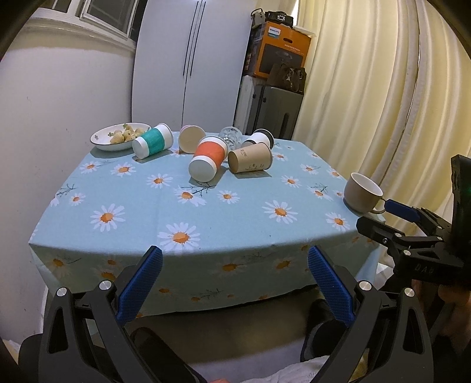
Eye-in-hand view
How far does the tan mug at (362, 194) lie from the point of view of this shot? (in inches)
Approximately 13.5 in.
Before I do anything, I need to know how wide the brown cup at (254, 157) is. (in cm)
Best guess: 5.6 cm.
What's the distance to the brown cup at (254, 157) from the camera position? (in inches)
Approximately 15.7 in.
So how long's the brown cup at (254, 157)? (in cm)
About 10.3 cm.
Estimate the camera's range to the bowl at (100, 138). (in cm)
About 44.0 cm from the camera.
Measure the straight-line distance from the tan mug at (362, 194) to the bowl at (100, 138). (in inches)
I'd say 29.4 in.
